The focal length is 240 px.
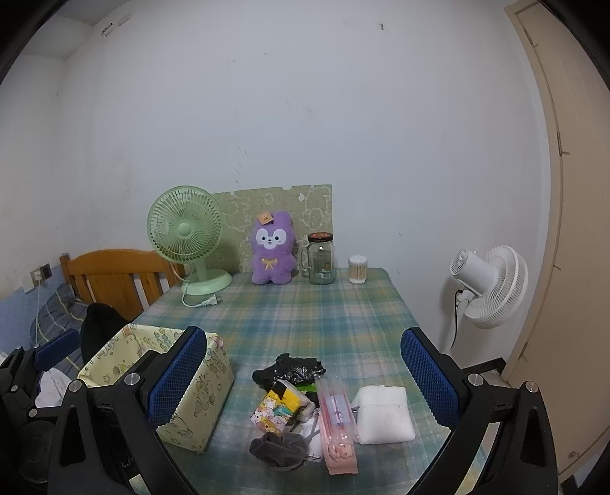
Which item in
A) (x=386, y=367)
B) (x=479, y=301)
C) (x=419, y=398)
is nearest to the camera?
(x=419, y=398)

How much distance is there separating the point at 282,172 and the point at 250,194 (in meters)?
0.126

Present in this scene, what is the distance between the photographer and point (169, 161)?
0.677 m

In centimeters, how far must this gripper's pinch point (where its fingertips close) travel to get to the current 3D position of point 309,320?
39.0

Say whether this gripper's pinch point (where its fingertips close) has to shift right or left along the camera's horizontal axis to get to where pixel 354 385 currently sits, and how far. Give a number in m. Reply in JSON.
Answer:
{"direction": "right", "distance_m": 0.078}

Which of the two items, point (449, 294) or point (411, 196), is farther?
point (449, 294)

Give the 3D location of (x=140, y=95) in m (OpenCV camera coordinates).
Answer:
(-0.637, -0.657, 0.575)

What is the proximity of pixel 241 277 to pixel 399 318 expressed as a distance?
507mm

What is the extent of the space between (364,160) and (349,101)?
8.07 inches

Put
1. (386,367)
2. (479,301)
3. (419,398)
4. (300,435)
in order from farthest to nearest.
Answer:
(479,301), (386,367), (419,398), (300,435)

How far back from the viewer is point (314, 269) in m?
0.667

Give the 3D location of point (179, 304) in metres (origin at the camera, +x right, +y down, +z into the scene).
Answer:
(-0.347, 0.121, 0.590)

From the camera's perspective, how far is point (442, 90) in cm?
54.6

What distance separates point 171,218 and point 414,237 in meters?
0.748

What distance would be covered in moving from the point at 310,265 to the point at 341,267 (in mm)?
157

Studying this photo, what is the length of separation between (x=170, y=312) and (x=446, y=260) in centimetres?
91.6

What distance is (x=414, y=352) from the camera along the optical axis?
3.65 inches

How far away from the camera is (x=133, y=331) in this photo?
32.2cm

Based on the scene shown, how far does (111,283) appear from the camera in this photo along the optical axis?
833mm

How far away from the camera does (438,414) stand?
64 millimetres

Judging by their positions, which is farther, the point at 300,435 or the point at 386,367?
the point at 386,367

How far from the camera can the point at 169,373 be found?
0.069 m

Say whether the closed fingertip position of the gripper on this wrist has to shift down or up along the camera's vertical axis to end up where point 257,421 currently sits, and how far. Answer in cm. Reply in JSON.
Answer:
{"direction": "down", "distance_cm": 16.8}

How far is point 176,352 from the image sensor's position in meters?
0.081

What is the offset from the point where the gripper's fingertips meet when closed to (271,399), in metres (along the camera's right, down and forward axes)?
(-0.041, 0.135, 0.126)

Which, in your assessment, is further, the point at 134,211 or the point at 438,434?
the point at 134,211

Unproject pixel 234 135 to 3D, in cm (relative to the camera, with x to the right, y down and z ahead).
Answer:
(-21.8, -40.3, 65.0)
